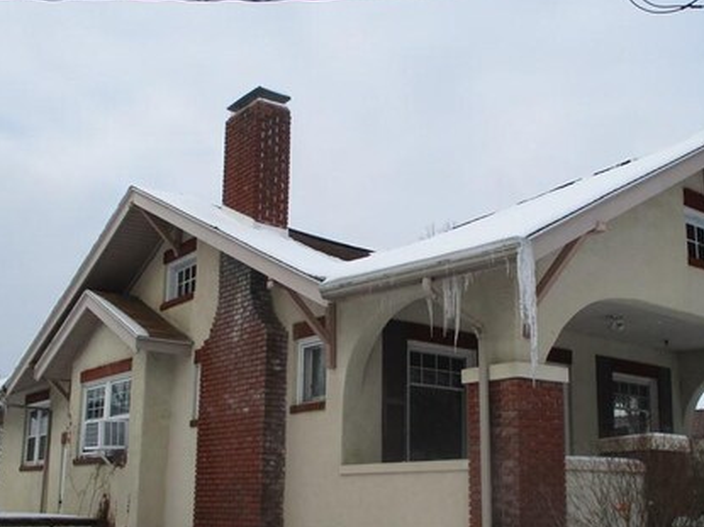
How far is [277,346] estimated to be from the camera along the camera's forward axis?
483 inches

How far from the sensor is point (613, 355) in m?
14.8

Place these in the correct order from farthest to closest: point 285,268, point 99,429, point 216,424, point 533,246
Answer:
point 99,429, point 216,424, point 285,268, point 533,246

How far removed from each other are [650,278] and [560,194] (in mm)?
1578

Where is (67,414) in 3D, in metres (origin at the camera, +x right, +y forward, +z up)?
(-5.42, 17.85, -2.88)

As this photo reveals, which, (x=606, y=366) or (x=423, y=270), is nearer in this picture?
(x=423, y=270)

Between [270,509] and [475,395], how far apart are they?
3888 millimetres

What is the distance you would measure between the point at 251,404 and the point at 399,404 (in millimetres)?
1950

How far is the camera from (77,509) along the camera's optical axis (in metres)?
15.9

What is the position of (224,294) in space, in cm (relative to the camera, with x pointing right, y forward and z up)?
(-182, 1346, -44)

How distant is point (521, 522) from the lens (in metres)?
8.38

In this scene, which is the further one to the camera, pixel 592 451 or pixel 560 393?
pixel 592 451

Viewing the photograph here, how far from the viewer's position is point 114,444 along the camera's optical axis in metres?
15.4

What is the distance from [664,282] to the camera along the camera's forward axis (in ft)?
36.7

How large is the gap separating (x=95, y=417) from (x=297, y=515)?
20.7 ft

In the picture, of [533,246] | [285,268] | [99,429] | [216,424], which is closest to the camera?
[533,246]

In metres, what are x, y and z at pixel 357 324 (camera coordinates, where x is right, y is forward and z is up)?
(0.06, 10.80, -0.71)

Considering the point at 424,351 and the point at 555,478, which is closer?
the point at 555,478

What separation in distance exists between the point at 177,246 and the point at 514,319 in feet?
26.1

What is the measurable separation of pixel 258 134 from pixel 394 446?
5.88 meters

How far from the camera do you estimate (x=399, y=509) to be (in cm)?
993

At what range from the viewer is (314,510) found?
11.2 metres

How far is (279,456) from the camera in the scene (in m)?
11.9
